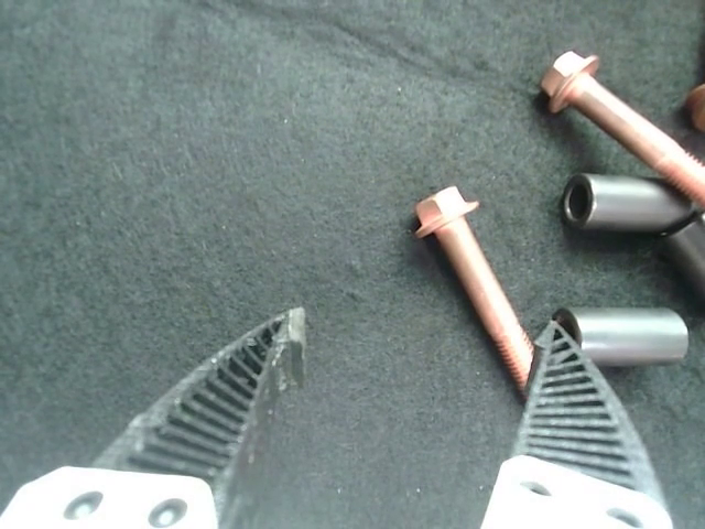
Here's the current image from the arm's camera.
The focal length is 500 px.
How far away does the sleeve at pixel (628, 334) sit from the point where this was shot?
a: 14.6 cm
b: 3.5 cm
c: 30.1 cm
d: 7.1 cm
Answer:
a
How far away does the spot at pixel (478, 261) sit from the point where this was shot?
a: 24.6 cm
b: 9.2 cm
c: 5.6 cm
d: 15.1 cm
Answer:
d
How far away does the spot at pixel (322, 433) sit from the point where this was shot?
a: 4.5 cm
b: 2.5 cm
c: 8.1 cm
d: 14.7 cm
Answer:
d
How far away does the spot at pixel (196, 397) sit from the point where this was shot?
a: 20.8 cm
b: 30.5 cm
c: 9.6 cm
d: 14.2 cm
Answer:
c
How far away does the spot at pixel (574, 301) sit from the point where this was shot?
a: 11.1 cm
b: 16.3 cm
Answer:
b
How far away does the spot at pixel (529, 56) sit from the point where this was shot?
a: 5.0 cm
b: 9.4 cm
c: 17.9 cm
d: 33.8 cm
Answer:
c
